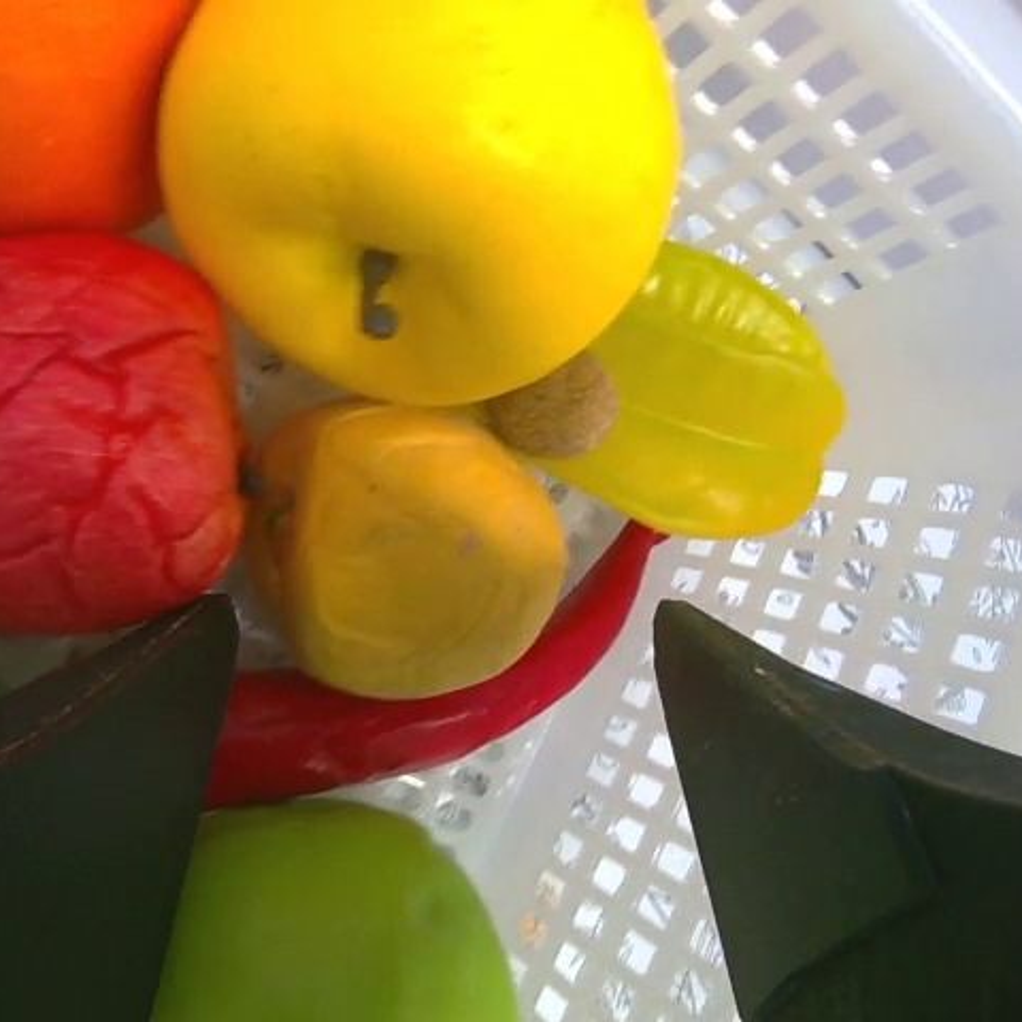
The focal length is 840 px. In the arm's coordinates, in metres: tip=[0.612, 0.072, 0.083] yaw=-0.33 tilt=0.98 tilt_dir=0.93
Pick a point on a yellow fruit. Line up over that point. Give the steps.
Yellow fruit: at (463, 158)
Going straight down, the gripper lands at: (439, 619)
Offset right in the image ≈ -0.018 m (as if seen from straight overhead; perspective puts the point's pixel right of the landing spot)
Offset up in the image ≈ 0.061 m
Image right, in the arm's axes = (cos(yaw), sin(yaw)) = (cos(-0.33), sin(-0.33)) = (0.946, -0.324)
Image up, in the arm's axes = (-sin(yaw), cos(yaw)) = (0.324, 0.946)
Move = offset right × image right + offset up × image up = -0.018 × (0.946, -0.324) + 0.061 × (0.324, 0.946) = (0.003, 0.064) m
Target = tip + move = (0.612, 0.072) + (0.003, 0.064) = (0.615, 0.136) m
Length of the move = √(0.003² + 0.064²) = 0.064 m
Already lined up (within 0.02 m)? 0.064 ≥ 0.02, so no
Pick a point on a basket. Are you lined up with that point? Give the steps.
Basket: at (895, 158)
Going straight down, the gripper lands at: (439, 619)
Offset right in the image ≈ 0.074 m
Offset up in the image ≈ 0.083 m
Image right, in the arm's axes = (cos(yaw), sin(yaw)) = (cos(-0.33), sin(-0.33)) = (0.946, -0.324)
Image up, in the arm's axes = (-sin(yaw), cos(yaw)) = (0.324, 0.946)
Move = offset right × image right + offset up × image up = 0.074 × (0.946, -0.324) + 0.083 × (0.324, 0.946) = (0.097, 0.055) m
Target = tip + move = (0.612, 0.072) + (0.097, 0.055) = (0.709, 0.127) m
Length of the move = √(0.097² + 0.055²) = 0.112 m
Lined up (within 0.02 m)? 0.112 ≥ 0.02, so no
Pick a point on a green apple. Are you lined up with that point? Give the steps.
Green apple: at (322, 905)
Going straight down, the gripper lands at: (439, 619)
Offset right in the image ≈ -0.023 m
Offset up in the image ≈ -0.045 m
Image right, in the arm's axes = (cos(yaw), sin(yaw)) = (cos(-0.33), sin(-0.33)) = (0.946, -0.324)
Image up, in the arm's axes = (-sin(yaw), cos(yaw)) = (0.324, 0.946)
Move = offset right × image right + offset up × image up = -0.023 × (0.946, -0.324) + (-0.045) × (0.324, 0.946) = (-0.036, -0.035) m
Target = tip + move = (0.612, 0.072) + (-0.036, -0.035) = (0.576, 0.037) m
Length of the move = √((-0.036)² + (-0.035)²) = 0.050 m
Lined up (within 0.02 m)? 0.050 ≥ 0.02, so no
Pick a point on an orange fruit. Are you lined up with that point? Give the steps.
Orange fruit: at (5, 116)
Going straight down, the gripper lands at: (439, 619)
Offset right in the image ≈ -0.070 m
Offset up in the image ≈ 0.070 m
Image right, in the arm's axes = (cos(yaw), sin(yaw)) = (cos(-0.33), sin(-0.33)) = (0.946, -0.324)
Image up, in the arm's axes = (-sin(yaw), cos(yaw)) = (0.324, 0.946)
Move = offset right × image right + offset up × image up = -0.070 × (0.946, -0.324) + 0.070 × (0.324, 0.946) = (-0.044, 0.089) m
Target = tip + move = (0.612, 0.072) + (-0.044, 0.089) = (0.568, 0.161) m
Length of the move = √((-0.044)² + 0.089²) = 0.099 m
Lined up (within 0.02 m)? 0.099 ≥ 0.02, so no
